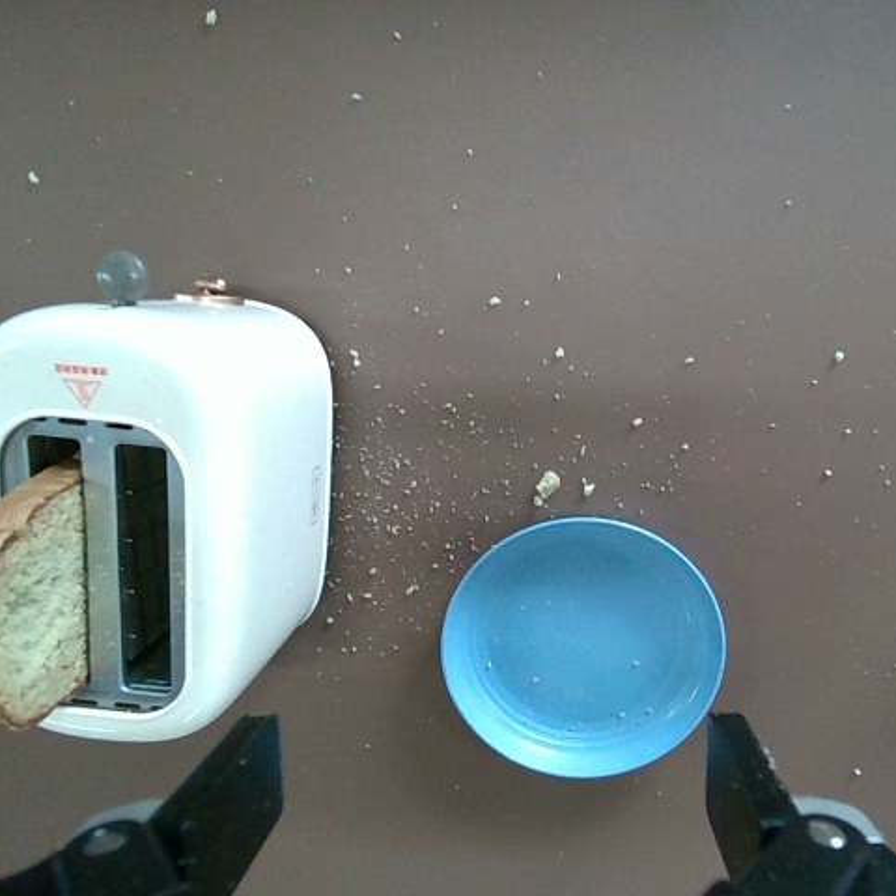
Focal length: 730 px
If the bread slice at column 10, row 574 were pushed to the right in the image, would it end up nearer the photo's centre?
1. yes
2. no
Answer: 1
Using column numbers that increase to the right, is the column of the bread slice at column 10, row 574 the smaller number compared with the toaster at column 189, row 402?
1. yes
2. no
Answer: 1
